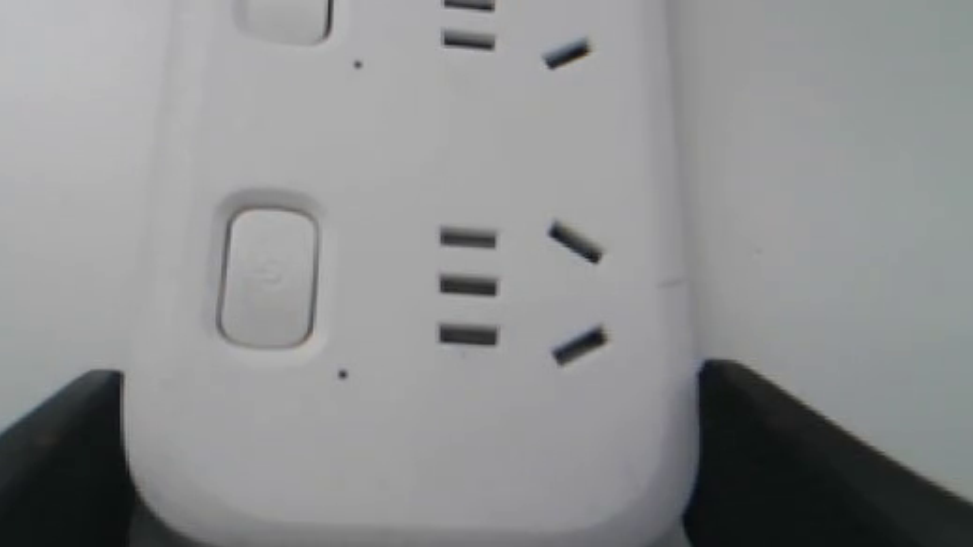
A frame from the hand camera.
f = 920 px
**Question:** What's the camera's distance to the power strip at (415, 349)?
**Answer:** Roughly 11.3 centimeters

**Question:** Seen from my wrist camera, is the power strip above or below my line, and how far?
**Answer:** 1.8 centimeters up

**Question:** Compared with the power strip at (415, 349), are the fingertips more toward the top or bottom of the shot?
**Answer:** Bottom

